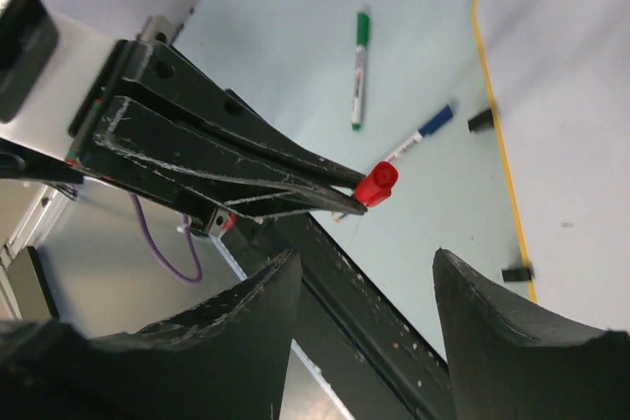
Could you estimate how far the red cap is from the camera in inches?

7

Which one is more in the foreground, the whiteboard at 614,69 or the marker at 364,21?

whiteboard

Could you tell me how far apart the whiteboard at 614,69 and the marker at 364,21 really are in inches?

11

